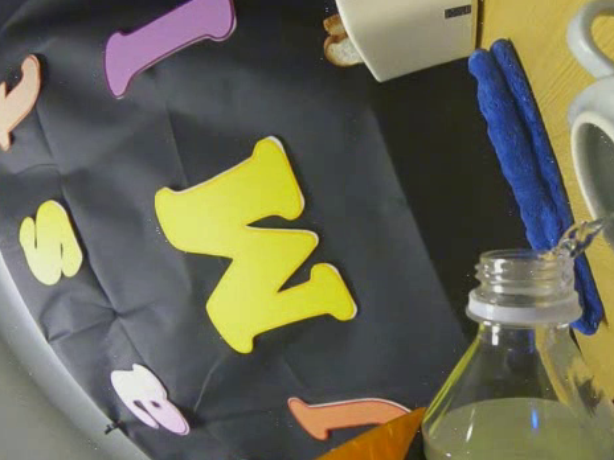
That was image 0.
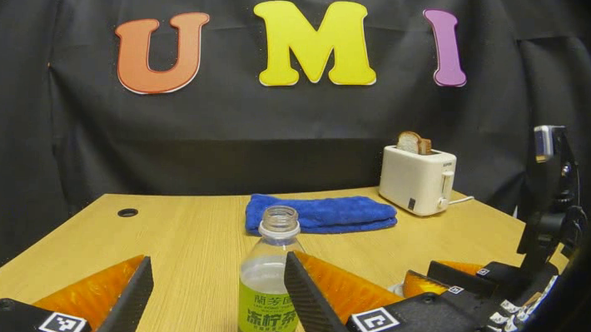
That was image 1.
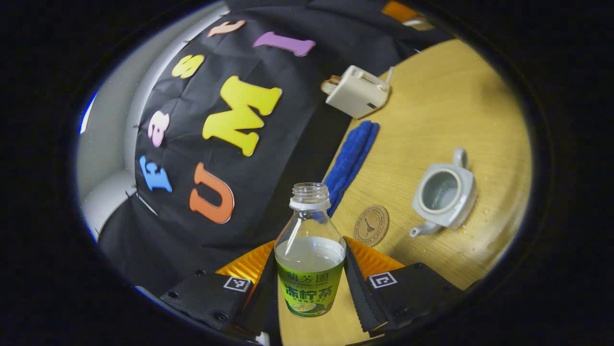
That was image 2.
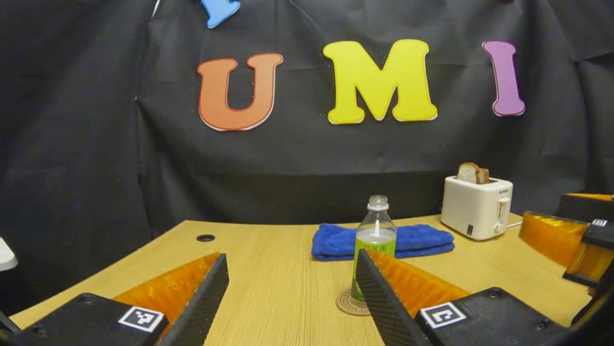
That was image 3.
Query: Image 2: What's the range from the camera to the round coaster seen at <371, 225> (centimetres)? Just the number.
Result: 22.1
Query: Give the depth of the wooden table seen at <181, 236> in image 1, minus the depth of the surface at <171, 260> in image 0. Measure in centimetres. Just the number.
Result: -36.0
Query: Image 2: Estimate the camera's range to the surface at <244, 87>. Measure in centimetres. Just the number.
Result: 51.9
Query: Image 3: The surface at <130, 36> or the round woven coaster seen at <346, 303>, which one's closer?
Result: round woven coaster seen at <346, 303>
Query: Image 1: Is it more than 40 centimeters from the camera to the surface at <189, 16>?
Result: Yes.
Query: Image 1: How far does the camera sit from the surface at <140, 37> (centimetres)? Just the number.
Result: 58.1
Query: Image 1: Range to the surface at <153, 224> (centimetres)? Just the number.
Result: 46.8
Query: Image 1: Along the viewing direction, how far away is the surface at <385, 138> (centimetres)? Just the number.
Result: 75.6
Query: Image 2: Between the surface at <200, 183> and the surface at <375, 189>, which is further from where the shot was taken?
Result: surface at <200, 183>
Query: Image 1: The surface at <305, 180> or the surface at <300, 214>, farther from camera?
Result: surface at <305, 180>
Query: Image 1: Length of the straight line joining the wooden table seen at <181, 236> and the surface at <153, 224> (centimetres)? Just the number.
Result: 8.6
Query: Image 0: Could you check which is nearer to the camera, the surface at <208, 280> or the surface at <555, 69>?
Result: surface at <555, 69>
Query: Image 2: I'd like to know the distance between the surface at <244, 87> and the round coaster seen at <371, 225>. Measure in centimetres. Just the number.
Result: 70.9
